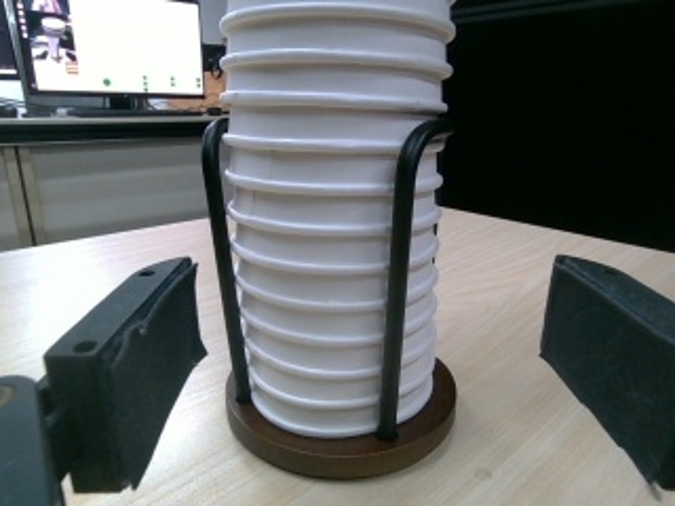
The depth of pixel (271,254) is 16 centimeters.
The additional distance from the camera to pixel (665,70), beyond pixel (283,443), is 45 centimeters.
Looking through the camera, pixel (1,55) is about 136 centimeters away.
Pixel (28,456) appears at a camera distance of 5 centimeters.
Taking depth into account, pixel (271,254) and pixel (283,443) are 7 centimeters apart.
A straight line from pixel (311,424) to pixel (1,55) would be 170 centimeters long.
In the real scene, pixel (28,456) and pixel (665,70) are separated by 80 centimeters, point to point.
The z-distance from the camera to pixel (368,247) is 16 centimeters.
